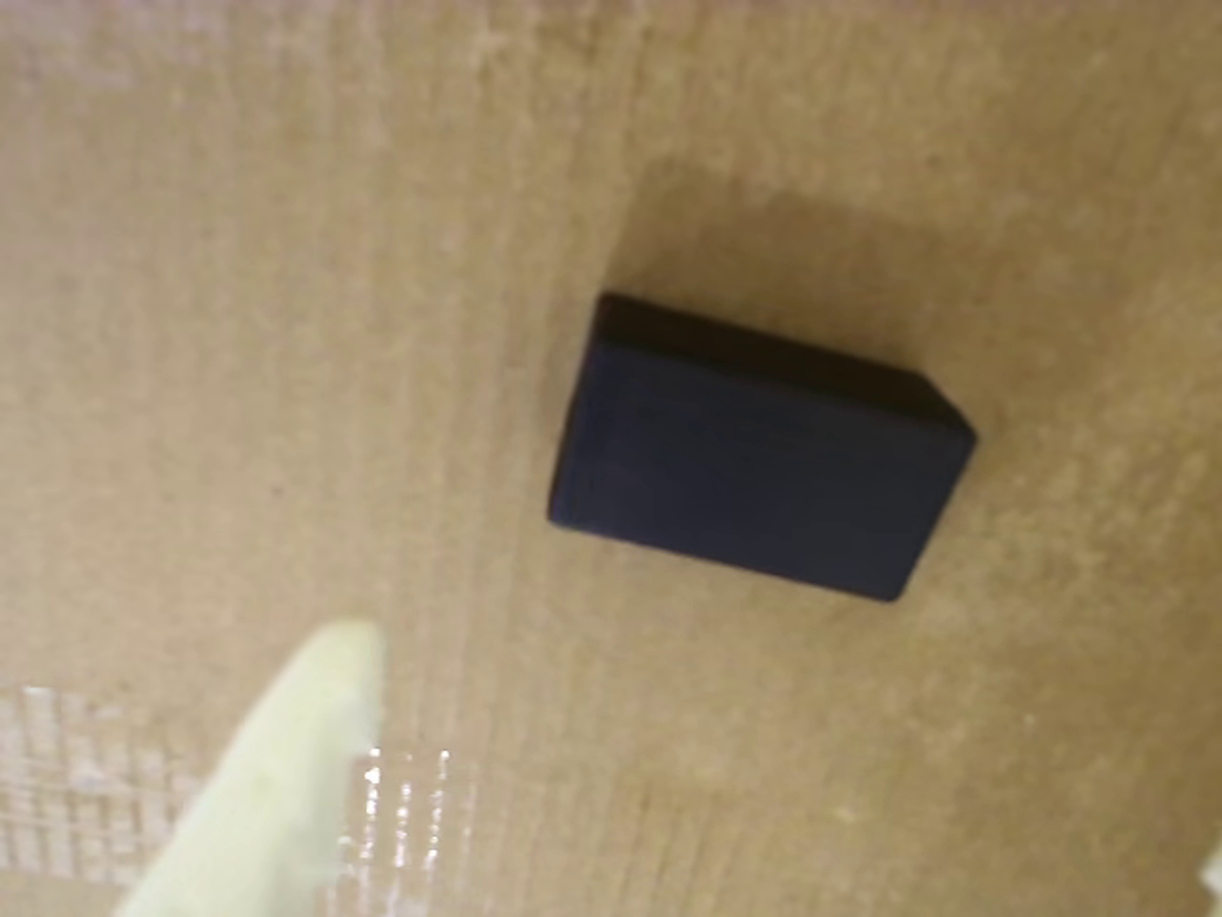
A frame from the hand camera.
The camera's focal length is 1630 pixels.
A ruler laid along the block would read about 1.3 in.
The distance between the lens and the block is 5.4 in.
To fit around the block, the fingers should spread 0.8 in.
